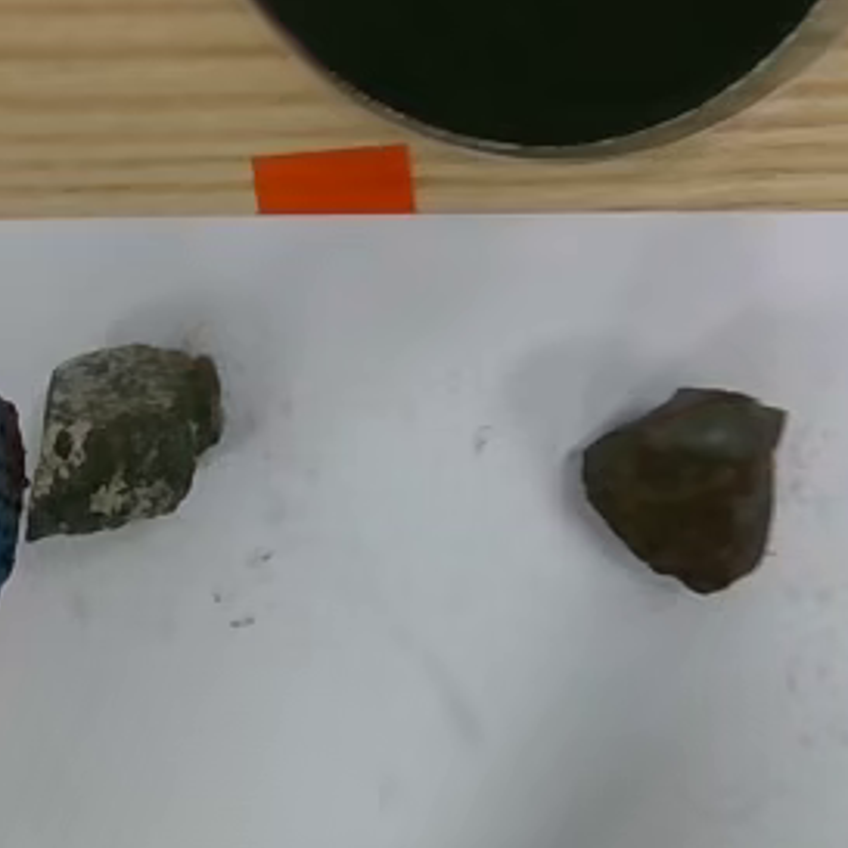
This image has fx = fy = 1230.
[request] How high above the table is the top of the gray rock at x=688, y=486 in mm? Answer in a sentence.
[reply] Measured up from the table, the highest point of the gray rock at x=688, y=486 is at 21 millimeters.
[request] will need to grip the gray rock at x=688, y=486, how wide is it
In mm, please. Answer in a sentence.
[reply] Edge to edge, the gray rock at x=688, y=486 spans 24 millimeters.
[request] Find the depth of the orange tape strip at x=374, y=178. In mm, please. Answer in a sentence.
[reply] The orange tape strip at x=374, y=178 appears at a camera distance of 156 millimeters.
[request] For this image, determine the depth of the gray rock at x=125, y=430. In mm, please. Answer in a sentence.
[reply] Seen from the camera, the gray rock at x=125, y=430 lies at a depth of 142 millimeters.
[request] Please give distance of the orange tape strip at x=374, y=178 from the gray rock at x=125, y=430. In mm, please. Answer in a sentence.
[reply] The direct distance between the orange tape strip at x=374, y=178 and the gray rock at x=125, y=430 works out to 45 millimeters.
